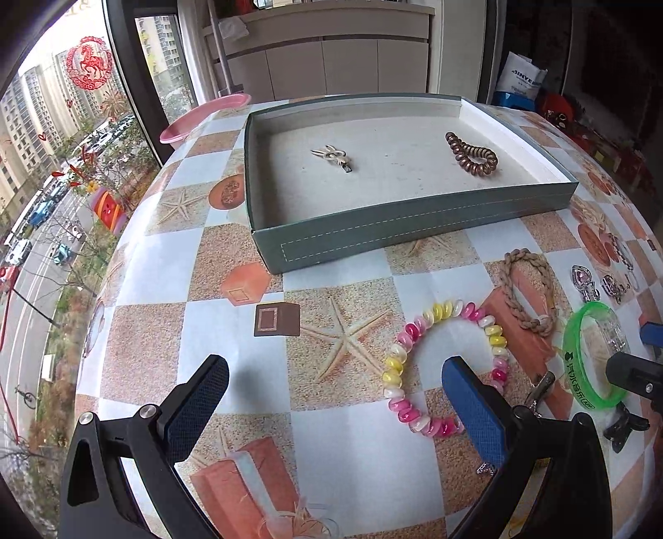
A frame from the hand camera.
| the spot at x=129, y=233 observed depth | 18 cm |
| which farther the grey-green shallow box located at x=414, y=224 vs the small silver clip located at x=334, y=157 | the small silver clip |
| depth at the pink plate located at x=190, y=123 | 83 cm |
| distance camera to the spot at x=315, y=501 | 8 cm |
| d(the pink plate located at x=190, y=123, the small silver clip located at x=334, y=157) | 107 cm |
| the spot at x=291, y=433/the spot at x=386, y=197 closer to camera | the spot at x=291, y=433 |
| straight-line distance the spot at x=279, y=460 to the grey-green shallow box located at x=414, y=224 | 14 cm |
